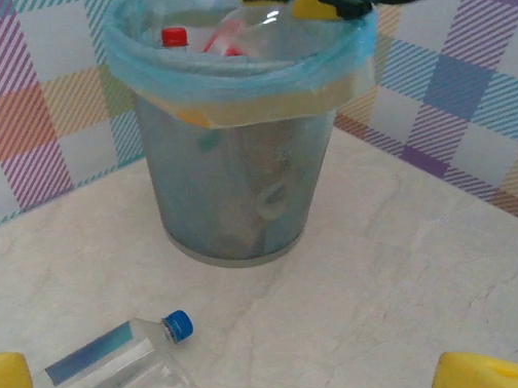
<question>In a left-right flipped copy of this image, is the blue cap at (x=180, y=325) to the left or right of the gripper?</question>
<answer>right</answer>
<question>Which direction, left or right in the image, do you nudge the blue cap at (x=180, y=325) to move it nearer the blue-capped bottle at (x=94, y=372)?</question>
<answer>left</answer>
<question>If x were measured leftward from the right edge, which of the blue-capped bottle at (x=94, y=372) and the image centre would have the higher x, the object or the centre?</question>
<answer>the object</answer>
